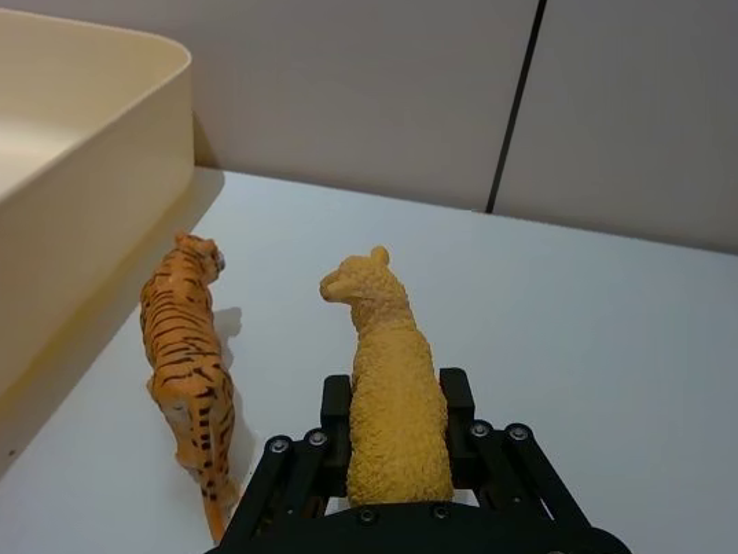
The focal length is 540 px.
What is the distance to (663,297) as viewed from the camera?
31.8cm

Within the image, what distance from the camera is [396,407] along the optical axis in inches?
5.96

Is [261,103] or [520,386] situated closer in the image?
[520,386]

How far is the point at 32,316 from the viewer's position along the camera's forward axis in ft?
0.679

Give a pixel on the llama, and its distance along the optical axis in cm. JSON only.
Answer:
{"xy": [389, 400], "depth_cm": 15.3}

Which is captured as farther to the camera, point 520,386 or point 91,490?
point 520,386

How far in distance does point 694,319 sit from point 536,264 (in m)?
0.094

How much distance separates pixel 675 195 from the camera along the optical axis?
13.75 inches

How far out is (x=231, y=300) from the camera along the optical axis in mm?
272

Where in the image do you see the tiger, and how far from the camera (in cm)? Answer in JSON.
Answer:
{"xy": [191, 358], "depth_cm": 17.1}

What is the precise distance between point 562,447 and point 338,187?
0.225m

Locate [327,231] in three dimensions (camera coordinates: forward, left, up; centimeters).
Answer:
(32.7, 2.5, 2.7)

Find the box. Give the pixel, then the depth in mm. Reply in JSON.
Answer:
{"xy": [68, 125], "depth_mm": 356}

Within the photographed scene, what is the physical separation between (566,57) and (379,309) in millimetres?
224

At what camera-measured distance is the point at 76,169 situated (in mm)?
210

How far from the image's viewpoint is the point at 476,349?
0.267m

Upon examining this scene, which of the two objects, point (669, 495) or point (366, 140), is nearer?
point (669, 495)

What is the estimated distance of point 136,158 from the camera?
0.841 feet

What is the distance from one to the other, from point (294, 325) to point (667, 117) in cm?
25.6

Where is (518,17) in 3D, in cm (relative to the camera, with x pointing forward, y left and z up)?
(30.1, -8.5, 14.7)
